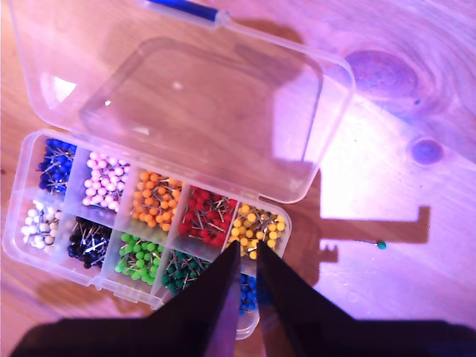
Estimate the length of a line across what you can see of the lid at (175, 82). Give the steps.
Actual size ≈ 16.4 cm
Opposite edges: (14, 20), (329, 142)
Apparent size = √((329 - 14)² + (142 - 20)²) = 338 px
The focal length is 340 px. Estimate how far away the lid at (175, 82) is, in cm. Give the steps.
Distance = focal length · actual size / apparent size = 340 · 16.4 / 338 = 16.5 cm
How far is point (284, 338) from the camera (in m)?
0.083
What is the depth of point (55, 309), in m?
0.186
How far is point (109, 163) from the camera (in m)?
0.162
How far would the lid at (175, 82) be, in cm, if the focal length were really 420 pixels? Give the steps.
Distance = focal length · actual size / apparent size = 420 · 16.4 / 338 = 20.4 cm
